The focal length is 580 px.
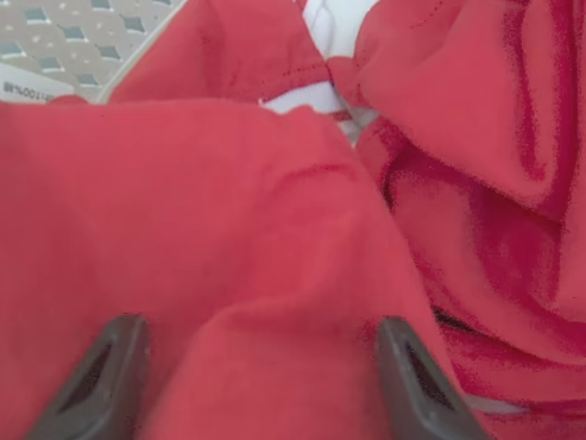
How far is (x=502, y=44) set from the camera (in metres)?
0.128

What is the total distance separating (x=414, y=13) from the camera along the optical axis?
15.5 cm

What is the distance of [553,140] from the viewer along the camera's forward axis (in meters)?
0.118

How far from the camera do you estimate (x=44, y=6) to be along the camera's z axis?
0.172 meters

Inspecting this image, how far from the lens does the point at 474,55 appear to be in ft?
0.419

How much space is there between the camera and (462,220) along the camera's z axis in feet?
0.446

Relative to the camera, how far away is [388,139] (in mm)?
144

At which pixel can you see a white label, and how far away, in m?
[23,81], 0.184 m

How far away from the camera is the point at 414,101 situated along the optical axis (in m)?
0.129
